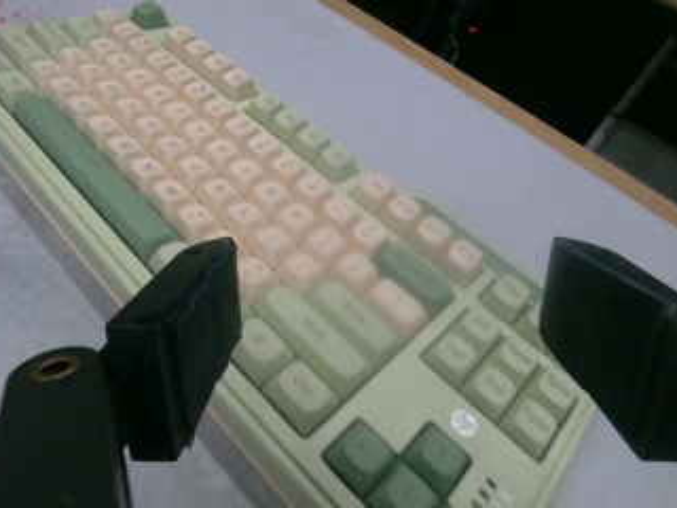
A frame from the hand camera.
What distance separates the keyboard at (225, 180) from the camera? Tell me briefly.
Its depth is about 22.1 centimetres.
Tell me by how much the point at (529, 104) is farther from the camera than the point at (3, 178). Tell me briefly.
It's 142.1 centimetres deeper.
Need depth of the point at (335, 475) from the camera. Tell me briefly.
Approximately 14.9 centimetres.
